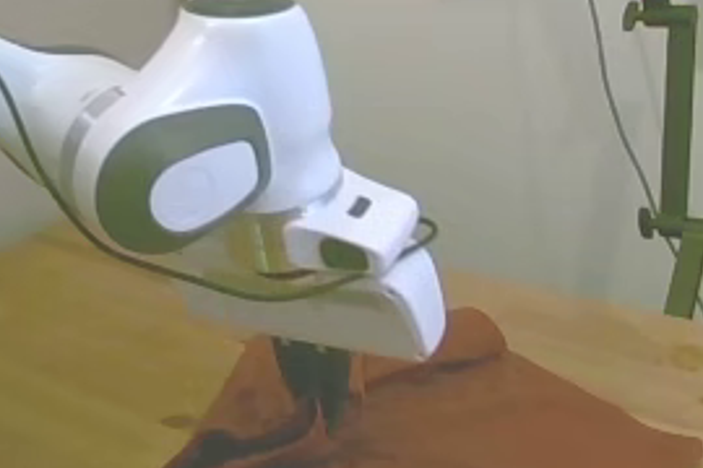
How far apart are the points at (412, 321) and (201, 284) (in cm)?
16.4
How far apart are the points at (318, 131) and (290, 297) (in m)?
0.14
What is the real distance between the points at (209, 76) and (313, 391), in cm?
28.4
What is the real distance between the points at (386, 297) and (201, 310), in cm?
15.7
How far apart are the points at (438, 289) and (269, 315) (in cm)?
12.3
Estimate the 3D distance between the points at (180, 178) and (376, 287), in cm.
16.6
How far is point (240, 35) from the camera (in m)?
0.60
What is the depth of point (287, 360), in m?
0.75
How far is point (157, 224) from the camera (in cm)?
57.9
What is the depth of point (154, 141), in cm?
57.1
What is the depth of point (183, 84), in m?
0.59
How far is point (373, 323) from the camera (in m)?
0.68
